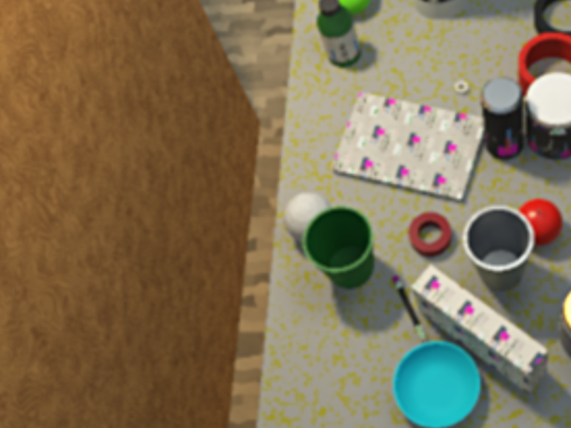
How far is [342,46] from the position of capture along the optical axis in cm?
133.8

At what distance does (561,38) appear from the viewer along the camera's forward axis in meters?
1.264

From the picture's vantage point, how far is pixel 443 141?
1.278 meters

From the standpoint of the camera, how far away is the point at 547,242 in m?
1.164

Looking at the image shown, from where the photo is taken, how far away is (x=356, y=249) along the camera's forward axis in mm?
1250

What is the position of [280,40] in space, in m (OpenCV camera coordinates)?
(-0.008, -0.425, 2.283)

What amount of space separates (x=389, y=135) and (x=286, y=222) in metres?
0.199

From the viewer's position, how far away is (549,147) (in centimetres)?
120.9

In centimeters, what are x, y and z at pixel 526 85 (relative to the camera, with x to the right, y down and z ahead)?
(33.5, -17.7, 126.0)

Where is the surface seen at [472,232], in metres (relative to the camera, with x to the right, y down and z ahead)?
(0.231, 0.023, 1.134)

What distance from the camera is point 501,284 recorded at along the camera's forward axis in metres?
1.148

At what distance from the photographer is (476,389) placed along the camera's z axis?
1.112 m

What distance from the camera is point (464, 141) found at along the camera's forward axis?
4.169 feet
